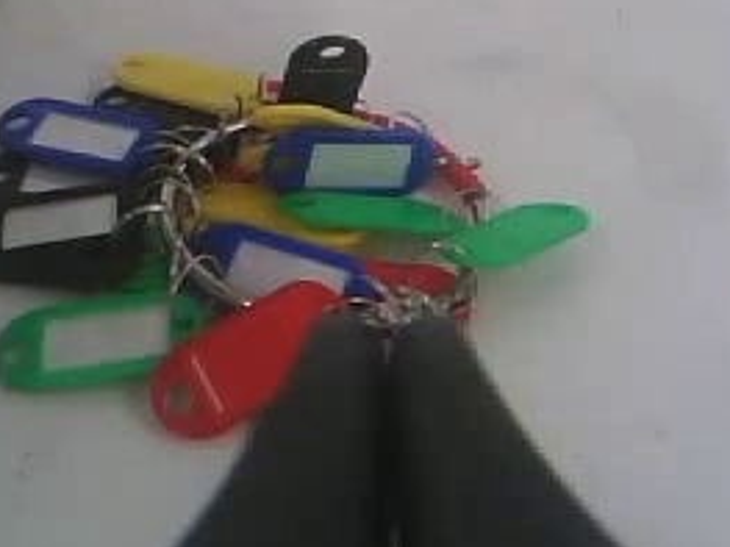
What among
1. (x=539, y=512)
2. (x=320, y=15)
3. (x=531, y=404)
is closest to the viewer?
(x=539, y=512)

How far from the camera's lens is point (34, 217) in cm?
34.7

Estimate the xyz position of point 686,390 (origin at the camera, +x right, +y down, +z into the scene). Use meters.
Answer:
(0.076, 0.027, 0.334)

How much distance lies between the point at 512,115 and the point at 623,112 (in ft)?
0.112

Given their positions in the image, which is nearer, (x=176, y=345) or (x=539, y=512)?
(x=539, y=512)

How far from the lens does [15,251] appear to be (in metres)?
0.343

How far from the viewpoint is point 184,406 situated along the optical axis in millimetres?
319

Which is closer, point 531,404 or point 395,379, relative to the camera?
point 395,379

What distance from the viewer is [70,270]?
1.130ft

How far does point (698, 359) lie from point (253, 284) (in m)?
0.110

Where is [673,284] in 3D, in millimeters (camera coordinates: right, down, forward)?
(80, 3, 359)

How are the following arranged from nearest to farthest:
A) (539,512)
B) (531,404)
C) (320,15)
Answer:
(539,512), (531,404), (320,15)

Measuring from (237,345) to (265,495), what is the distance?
0.233m

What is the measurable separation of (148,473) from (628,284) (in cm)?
13.1

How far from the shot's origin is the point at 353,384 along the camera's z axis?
0.105 meters

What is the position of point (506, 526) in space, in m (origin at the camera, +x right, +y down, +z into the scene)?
(0.009, 0.015, 0.086)

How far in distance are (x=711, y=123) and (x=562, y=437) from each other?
13.2 cm

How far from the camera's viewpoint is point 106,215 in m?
0.346

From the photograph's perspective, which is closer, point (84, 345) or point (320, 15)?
point (84, 345)

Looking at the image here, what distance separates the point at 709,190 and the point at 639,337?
0.207 ft

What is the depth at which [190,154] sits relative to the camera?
0.358m

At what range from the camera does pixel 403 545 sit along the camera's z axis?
0.317 feet

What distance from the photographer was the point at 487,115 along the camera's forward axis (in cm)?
40.8
